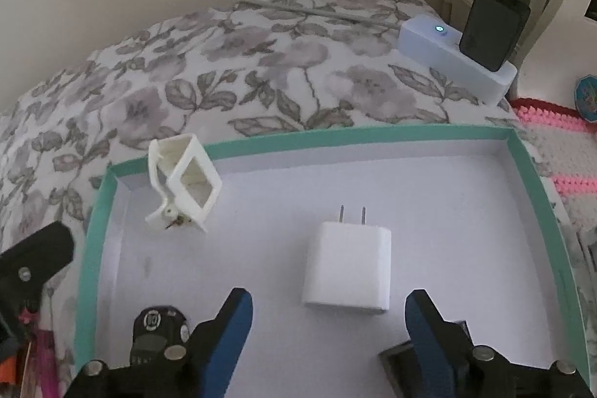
Seen from the camera, in which direction would pushing the black toy car at column 154, row 335 sideways first bring it nearer to the white power strip at column 455, row 58: right or left? Return JSON.
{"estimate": "right"}
Suppose the robot is aiming for the black toy car at column 154, row 335 but is positioned above the black adapter at column 411, row 388 by mistake. To fix this, should it move right or left? Return JSON.
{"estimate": "left"}
To bring the black charger at column 492, row 29 to the middle of the view, should the viewport pan right or left? Return JSON.
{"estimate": "right"}
